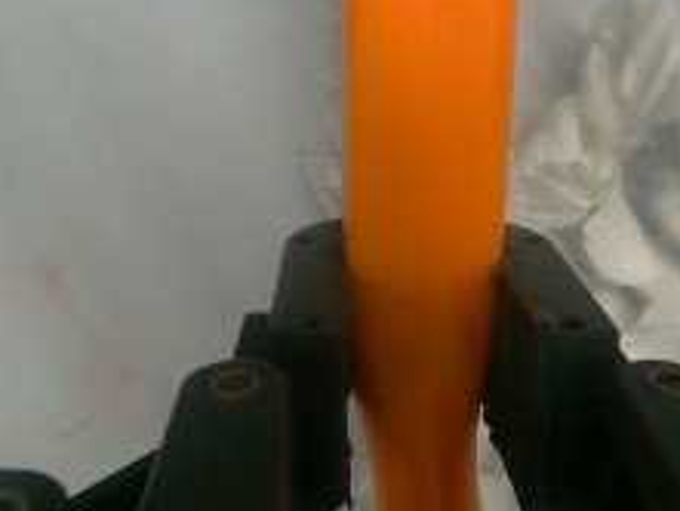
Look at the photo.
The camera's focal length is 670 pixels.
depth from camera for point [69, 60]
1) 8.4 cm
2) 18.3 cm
2

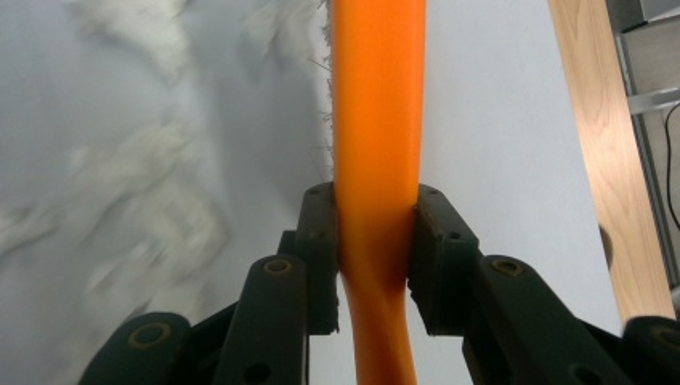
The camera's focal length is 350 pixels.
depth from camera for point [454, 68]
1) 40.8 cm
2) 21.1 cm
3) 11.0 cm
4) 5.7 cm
2

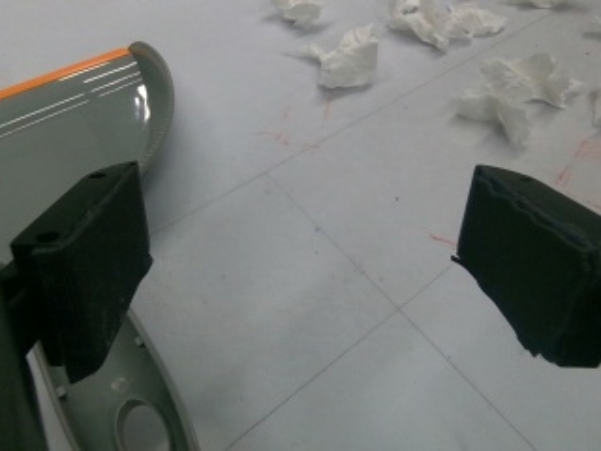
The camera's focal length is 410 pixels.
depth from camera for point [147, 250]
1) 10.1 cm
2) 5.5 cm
1

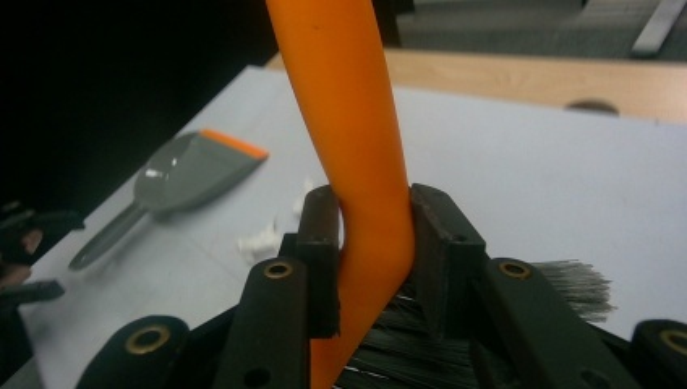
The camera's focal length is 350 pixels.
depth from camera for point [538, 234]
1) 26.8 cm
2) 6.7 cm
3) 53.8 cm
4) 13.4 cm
1

